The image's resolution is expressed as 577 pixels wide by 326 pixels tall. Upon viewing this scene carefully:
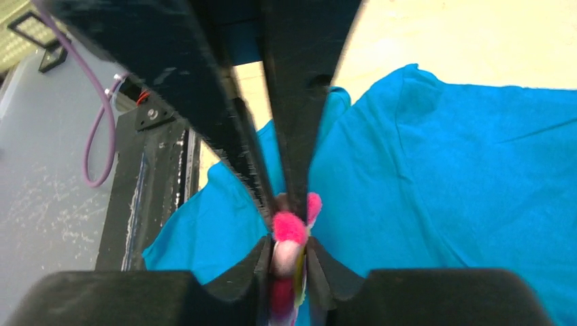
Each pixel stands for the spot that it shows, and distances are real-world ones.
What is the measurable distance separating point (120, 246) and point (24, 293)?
0.16 metres

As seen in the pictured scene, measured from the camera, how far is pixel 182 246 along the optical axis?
0.972 feet

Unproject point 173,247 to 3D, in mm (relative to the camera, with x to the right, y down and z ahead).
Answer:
(-121, 82, 297)

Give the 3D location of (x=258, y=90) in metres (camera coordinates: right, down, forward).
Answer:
(-0.041, -0.090, 0.349)

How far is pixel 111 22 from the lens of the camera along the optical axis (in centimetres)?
5.0

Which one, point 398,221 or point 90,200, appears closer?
point 398,221

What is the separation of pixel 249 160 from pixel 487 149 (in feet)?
0.66

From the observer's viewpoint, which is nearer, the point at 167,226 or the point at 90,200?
the point at 167,226

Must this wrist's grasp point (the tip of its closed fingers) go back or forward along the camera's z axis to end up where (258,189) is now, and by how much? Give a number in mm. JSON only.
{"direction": "back", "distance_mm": 35}

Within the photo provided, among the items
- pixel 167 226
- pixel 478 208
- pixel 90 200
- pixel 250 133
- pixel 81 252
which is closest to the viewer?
pixel 250 133

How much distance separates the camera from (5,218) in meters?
0.46

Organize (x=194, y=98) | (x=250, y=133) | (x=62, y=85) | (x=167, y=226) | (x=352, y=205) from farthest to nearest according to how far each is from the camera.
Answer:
(x=62, y=85), (x=167, y=226), (x=352, y=205), (x=250, y=133), (x=194, y=98)

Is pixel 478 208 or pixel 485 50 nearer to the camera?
pixel 478 208

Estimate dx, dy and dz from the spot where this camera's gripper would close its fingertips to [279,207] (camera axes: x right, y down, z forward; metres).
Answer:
(-0.004, -0.019, -0.020)

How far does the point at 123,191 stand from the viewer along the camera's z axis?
1.204 feet

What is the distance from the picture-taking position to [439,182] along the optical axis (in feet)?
0.73

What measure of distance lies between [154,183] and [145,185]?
1.5cm

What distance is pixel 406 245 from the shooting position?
214mm

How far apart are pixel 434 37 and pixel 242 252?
273 mm

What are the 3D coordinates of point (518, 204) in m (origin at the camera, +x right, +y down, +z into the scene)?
(0.152, 0.025, 0.198)

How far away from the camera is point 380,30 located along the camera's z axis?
0.31m

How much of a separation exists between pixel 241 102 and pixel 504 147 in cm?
21.3

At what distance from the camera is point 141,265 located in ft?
1.02

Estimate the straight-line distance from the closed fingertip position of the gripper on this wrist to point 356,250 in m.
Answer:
0.10

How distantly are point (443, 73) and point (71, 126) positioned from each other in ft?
1.82

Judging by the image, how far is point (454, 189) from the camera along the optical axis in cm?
21.7

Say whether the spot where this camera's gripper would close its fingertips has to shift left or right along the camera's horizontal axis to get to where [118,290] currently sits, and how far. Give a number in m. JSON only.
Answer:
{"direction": "left", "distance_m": 0.017}
